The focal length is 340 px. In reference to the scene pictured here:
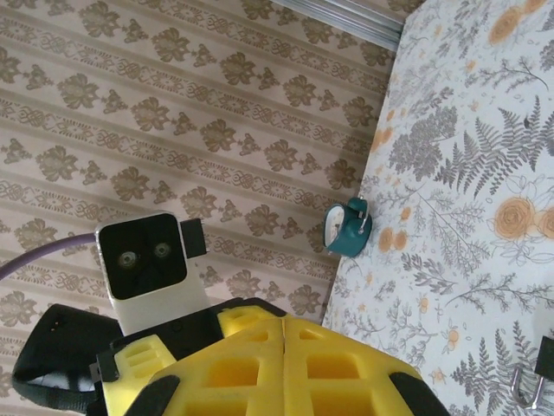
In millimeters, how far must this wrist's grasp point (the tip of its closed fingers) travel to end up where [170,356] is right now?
69

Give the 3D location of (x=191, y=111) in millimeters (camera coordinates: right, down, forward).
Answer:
(-175, -192, 674)

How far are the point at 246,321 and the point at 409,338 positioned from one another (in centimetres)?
31.3

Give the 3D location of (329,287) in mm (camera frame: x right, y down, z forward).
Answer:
(109, 174, 743)

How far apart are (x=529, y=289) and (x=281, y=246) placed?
48.8 cm

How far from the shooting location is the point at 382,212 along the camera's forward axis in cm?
54.9

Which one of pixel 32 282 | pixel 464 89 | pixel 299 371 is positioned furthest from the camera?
pixel 32 282

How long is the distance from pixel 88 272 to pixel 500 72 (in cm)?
72.5

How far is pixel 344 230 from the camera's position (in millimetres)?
550

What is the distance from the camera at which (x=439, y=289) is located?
14.79 inches

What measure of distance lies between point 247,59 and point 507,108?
498 millimetres

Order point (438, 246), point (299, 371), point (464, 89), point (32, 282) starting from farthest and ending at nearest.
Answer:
1. point (32, 282)
2. point (464, 89)
3. point (438, 246)
4. point (299, 371)

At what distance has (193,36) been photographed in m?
0.668

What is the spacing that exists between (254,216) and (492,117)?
18.05 inches

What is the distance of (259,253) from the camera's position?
711 mm

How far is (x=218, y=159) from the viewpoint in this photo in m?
0.688

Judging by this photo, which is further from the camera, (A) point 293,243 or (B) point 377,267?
(A) point 293,243

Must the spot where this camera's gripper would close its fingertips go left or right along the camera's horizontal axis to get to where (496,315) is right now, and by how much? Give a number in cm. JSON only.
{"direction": "right", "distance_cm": 19.2}

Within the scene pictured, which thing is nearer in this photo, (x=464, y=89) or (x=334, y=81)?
(x=464, y=89)

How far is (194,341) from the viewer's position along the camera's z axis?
0.181 metres

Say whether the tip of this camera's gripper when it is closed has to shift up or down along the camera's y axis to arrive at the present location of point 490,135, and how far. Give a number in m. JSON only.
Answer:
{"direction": "up", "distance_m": 0.114}

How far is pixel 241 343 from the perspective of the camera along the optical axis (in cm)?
7.6

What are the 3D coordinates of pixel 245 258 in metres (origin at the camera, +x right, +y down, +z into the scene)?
(-0.071, 0.106, 0.706)

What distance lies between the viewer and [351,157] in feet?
2.429

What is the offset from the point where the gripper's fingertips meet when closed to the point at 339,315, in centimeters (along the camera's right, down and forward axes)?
(10.5, 15.5, 50.1)

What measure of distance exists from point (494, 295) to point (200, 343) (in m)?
0.270

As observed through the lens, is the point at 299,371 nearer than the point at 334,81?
Yes
